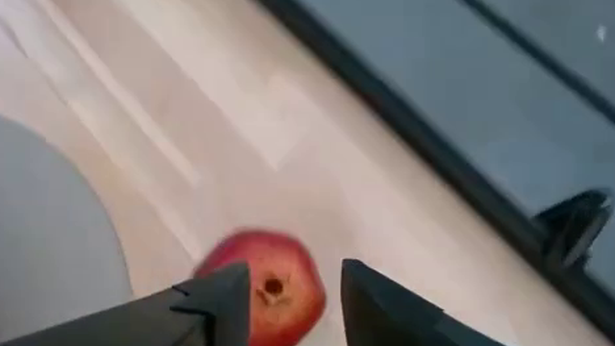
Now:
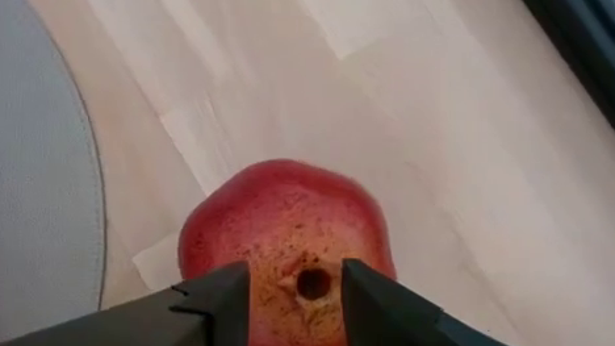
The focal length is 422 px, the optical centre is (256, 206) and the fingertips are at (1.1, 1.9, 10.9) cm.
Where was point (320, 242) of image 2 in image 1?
[276, 265]
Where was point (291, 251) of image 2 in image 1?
[259, 271]
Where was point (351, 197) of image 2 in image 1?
[292, 245]
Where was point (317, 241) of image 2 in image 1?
[273, 266]
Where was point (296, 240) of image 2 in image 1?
[260, 265]
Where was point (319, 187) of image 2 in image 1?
[271, 239]
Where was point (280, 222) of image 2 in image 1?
[252, 257]
